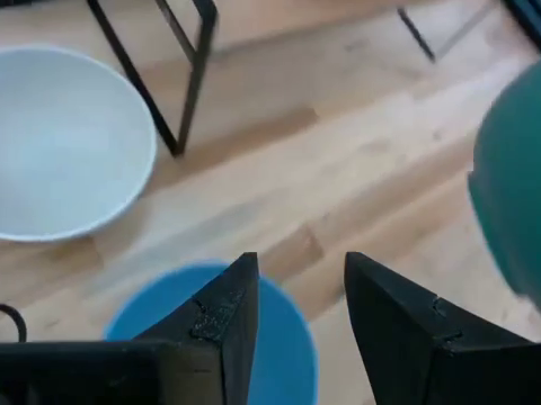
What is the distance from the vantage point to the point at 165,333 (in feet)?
0.198

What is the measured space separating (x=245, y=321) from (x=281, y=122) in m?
0.358

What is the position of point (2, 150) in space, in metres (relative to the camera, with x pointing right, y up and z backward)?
(-0.219, 0.043, -0.295)

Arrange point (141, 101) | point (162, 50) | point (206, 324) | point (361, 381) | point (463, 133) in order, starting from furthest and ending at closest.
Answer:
point (463, 133)
point (162, 50)
point (361, 381)
point (141, 101)
point (206, 324)

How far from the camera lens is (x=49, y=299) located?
0.956 ft

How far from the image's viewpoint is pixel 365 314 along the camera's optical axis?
8.9cm

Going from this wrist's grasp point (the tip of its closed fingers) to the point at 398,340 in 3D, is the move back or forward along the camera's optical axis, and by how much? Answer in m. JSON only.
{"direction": "back", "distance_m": 0.037}

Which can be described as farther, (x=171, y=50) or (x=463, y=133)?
(x=463, y=133)

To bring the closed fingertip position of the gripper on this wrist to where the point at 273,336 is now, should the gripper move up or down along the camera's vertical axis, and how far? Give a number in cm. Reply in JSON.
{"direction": "down", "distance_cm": 9.2}

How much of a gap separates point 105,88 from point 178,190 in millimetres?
110

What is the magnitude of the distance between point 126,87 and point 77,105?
6.1 centimetres

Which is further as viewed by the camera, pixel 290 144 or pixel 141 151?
pixel 290 144

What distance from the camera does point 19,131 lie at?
302 mm

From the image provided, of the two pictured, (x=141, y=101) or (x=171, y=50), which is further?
(x=171, y=50)

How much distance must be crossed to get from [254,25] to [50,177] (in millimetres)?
213

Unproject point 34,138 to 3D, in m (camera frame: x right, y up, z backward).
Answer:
(-0.203, 0.055, -0.310)

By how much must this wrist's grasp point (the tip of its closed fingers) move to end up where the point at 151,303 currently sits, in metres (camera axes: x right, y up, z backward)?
(-0.097, -0.054, -0.158)

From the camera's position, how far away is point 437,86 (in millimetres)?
517

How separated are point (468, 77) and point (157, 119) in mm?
459

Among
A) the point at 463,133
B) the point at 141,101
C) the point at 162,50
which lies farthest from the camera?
the point at 463,133

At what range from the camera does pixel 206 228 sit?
349mm

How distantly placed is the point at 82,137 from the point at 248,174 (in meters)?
0.158

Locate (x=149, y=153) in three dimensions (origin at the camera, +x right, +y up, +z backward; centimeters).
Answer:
(-9.3, 3.8, -27.9)

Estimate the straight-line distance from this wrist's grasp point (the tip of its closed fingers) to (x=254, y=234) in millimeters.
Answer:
254

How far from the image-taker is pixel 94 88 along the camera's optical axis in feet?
0.974

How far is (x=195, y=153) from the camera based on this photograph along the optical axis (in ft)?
1.214

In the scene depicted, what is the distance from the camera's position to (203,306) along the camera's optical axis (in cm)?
7.1
